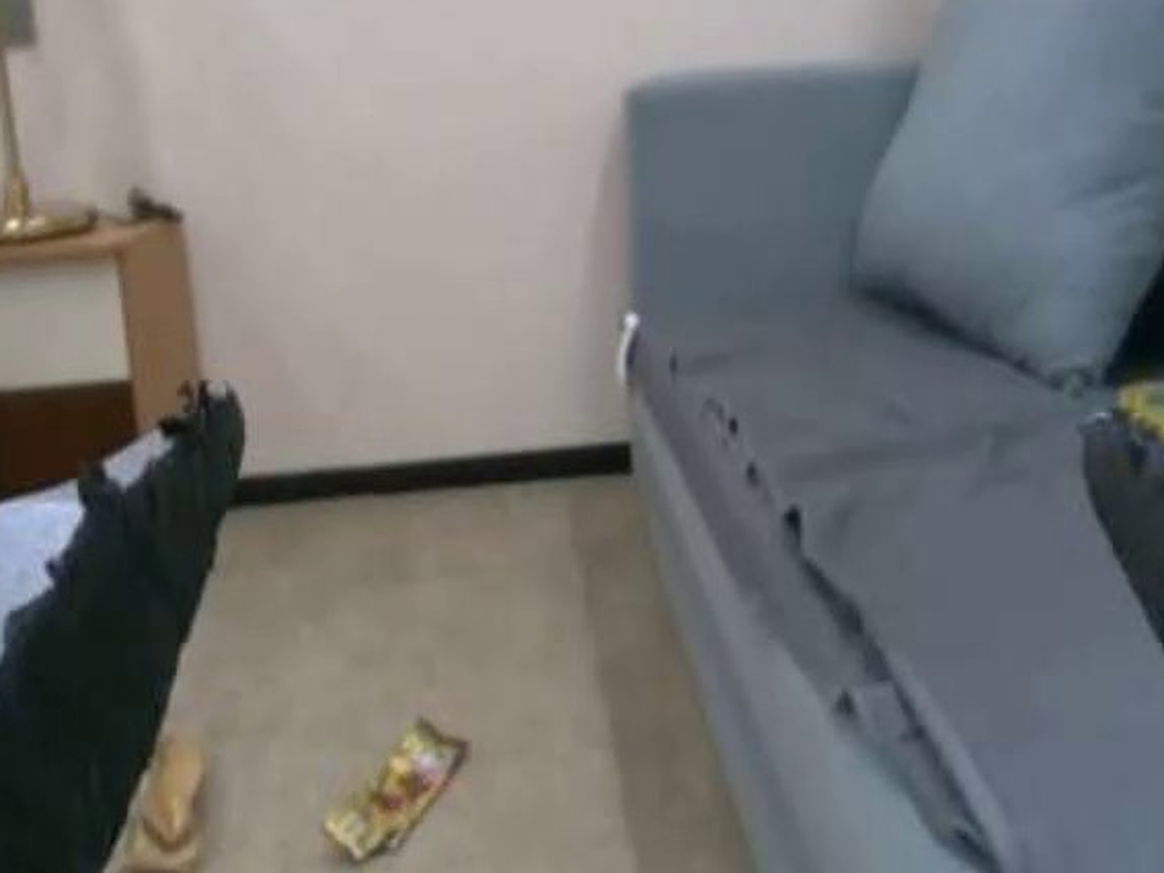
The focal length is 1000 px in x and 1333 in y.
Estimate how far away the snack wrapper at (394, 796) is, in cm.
116.1
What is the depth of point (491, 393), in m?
1.956
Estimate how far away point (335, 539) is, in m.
1.804
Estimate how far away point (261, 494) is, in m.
1.954
